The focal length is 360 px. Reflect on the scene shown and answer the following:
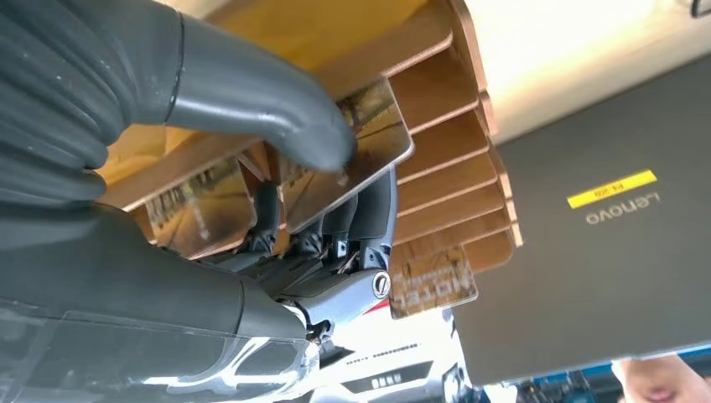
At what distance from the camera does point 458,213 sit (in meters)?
0.21

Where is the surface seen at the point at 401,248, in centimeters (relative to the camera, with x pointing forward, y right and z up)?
(24.5, 3.1, -2.8)

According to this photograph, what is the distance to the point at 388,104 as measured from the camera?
138mm

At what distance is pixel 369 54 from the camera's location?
0.461ft

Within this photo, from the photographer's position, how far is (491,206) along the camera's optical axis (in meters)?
0.21

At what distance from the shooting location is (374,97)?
0.14 metres

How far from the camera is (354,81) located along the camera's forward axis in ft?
0.46

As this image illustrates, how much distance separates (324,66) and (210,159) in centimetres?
6.3

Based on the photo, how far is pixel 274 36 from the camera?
0.15 meters

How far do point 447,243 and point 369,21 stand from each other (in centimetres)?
14.4

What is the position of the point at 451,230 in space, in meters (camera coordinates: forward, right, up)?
(0.236, 0.063, -0.016)

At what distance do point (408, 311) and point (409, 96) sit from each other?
0.426ft

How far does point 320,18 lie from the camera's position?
0.483 ft

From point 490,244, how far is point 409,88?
13.3 cm
